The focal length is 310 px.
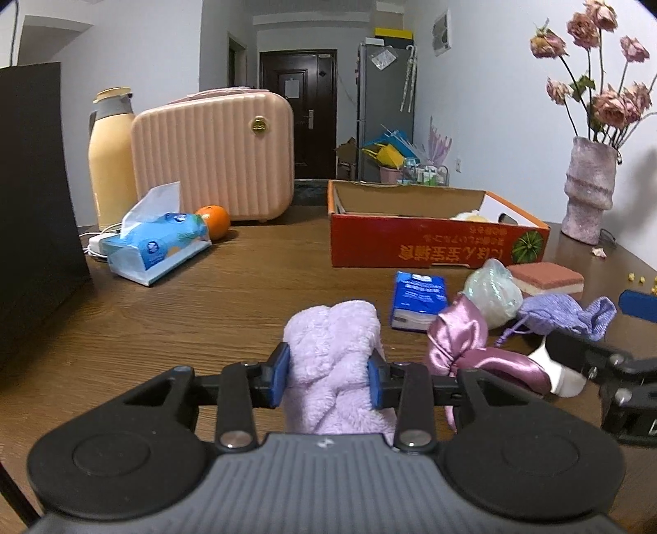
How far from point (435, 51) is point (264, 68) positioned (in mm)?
3044

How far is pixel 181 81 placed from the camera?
209.4 centimetres

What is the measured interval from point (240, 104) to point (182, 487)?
0.516 metres

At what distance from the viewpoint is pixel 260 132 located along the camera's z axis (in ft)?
1.499

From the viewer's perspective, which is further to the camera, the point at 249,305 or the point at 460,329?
the point at 249,305

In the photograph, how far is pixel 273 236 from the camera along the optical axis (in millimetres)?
490

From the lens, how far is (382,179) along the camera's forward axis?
2827 mm

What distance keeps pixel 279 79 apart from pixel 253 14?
3.855 ft

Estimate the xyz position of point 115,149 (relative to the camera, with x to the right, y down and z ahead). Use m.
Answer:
(-0.418, -0.246, 0.463)

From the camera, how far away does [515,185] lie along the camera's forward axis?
1.152 meters

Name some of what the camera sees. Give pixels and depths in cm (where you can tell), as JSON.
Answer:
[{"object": "wooden table", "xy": [230, 287], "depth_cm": 34.6}, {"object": "blue tissue pack", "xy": [418, 298], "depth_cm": 27.9}, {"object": "pale mesh ball", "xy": [490, 294]}, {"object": "red-topped sponge", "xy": [546, 279], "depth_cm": 27.7}, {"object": "red cardboard box", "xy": [435, 248], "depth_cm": 37.6}]

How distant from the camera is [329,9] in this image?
10.247ft

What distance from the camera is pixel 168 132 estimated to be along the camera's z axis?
0.443 m

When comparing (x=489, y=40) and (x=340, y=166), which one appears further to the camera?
(x=340, y=166)

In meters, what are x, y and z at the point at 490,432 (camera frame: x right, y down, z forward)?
(0.037, 0.036, 0.056)

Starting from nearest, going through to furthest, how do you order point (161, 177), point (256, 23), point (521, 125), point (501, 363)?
point (501, 363) → point (161, 177) → point (521, 125) → point (256, 23)

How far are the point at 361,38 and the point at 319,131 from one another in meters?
1.666

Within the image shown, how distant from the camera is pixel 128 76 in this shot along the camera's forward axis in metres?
1.995
